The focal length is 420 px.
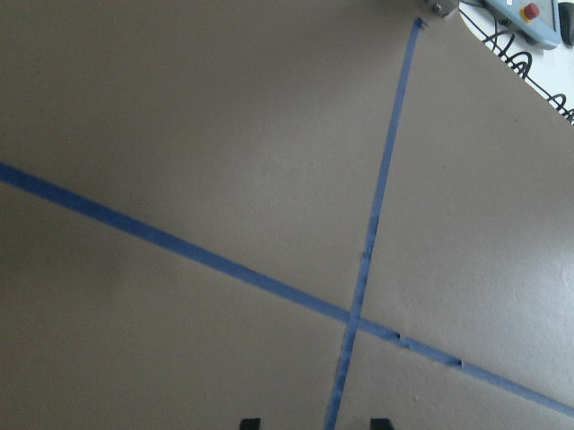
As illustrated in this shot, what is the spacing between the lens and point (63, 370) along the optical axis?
221 mm

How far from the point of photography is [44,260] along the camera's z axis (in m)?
0.23

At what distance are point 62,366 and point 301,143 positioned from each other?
8.80 inches

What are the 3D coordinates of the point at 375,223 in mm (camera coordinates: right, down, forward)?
(75, 5, 358)

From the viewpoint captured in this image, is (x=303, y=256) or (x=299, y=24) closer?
(x=303, y=256)

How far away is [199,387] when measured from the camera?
254 millimetres

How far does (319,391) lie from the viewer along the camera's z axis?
0.968ft

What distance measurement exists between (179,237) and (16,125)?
112mm

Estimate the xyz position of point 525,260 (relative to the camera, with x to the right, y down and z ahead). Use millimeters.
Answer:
(265, 48, 464)

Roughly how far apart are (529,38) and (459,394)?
749mm

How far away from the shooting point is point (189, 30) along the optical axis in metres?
0.31

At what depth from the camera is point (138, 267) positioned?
0.25 metres

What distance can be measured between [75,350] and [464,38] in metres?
0.52

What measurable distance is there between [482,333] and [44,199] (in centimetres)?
38.4

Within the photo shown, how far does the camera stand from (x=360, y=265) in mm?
338

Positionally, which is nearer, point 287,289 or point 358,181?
point 287,289

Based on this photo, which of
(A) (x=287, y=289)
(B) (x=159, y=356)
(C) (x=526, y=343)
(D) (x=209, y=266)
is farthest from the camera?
(C) (x=526, y=343)

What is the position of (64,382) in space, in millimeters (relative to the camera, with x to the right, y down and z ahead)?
(-118, 87, 220)

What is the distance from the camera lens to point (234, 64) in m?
0.32

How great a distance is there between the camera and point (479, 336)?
15.58 inches

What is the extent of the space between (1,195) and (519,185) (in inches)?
19.94

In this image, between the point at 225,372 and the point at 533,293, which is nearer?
the point at 225,372

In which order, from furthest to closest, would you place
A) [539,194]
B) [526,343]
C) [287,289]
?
1. [539,194]
2. [526,343]
3. [287,289]
